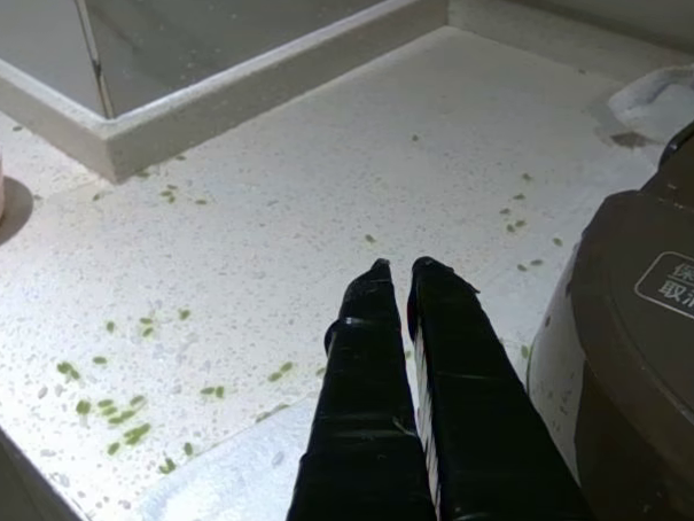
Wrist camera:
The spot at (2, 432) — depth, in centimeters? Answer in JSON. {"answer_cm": 39.8}
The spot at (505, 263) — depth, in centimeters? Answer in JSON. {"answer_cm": 49.3}
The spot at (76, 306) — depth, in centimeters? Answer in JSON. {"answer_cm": 47.1}
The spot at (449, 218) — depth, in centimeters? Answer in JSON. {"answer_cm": 53.8}
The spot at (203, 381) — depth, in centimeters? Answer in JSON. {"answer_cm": 41.9}
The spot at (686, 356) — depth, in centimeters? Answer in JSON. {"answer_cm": 16.2}
